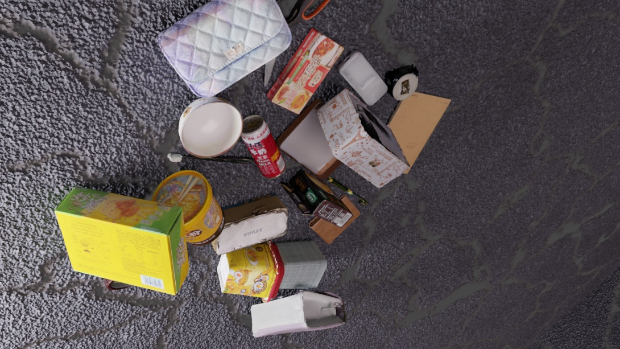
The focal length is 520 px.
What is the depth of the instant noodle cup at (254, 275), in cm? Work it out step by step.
Edges: (217, 271), (284, 271)
Actual size ~ 15.1 cm
Apparent size = 284 - 217 = 67 px
Depth = focal length * actual size / apparent size = 520 * 15.1 / 67 = 117.2 cm
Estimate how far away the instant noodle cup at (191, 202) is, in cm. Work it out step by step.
Edges: (167, 176), (217, 236)
Actual size ~ 14.7 cm
Apparent size = sqrt((217 - 167)**2 + (236 - 176)**2) = 78 px
Depth = focal length * actual size / apparent size = 520 * 14.7 / 78 = 98.0 cm
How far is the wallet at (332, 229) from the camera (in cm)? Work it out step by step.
Edges: (317, 235), (351, 201)
Actual size ~ 11.5 cm
Apparent size = sqrt((351 - 317)**2 + (235 - 201)**2) = 48 px
Depth = focal length * actual size / apparent size = 520 * 11.5 / 48 = 124.6 cm
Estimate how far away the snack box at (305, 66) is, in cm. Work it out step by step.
Edges: (328, 38), (281, 106)
Actual size ~ 15.5 cm
Apparent size = sqrt((328 - 281)**2 + (106 - 38)**2) = 83 px
Depth = focal length * actual size / apparent size = 520 * 15.5 / 83 = 97.1 cm
